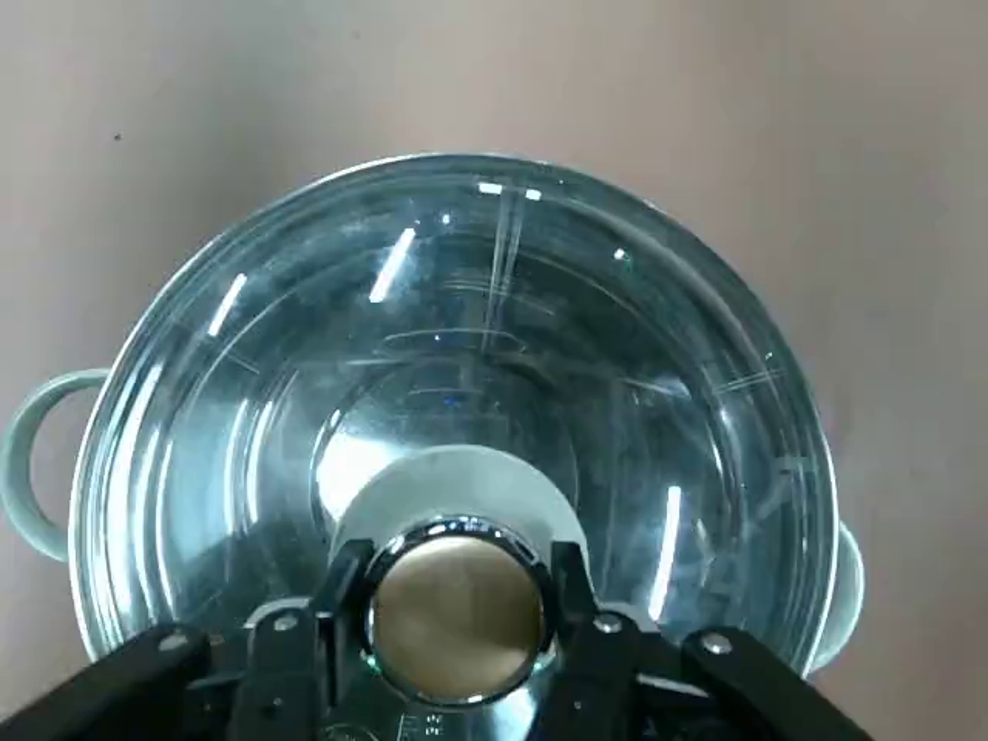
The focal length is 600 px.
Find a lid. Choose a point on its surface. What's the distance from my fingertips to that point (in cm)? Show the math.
Where the fingertips would meet: at (464, 573), depth: about 15.6 cm
Lid: at (513, 307), depth: about 21.3 cm
Forward = object depth - fingertip depth = 21.3 - 15.6 = 5.7 cm
Right of the fingertips: about 1.4 cm
Down from the fingertips: about -7.6 cm
Total distance = sqrt(forward^2 + right^2 + down^2) = sqrt(5.7^2 + 1.4^2 + (-7.6)^2) = 9.6 cm
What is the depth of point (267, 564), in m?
0.213
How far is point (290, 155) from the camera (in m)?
0.325
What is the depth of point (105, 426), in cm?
18.1
